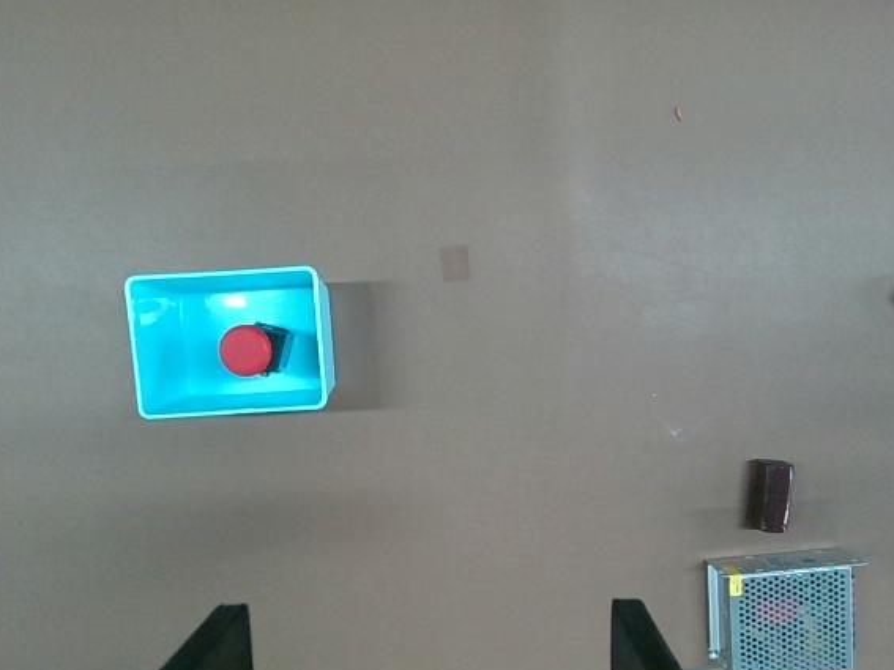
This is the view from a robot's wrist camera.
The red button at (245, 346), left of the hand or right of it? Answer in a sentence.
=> Horizontally, the red button at (245, 346) is offset from the gripper to the left.
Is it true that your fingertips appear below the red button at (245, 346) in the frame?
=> Yes.
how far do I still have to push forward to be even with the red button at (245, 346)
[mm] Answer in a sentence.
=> Measured along the approach axis, the fingertips are short of the red button at (245, 346) by 293 millimetres.
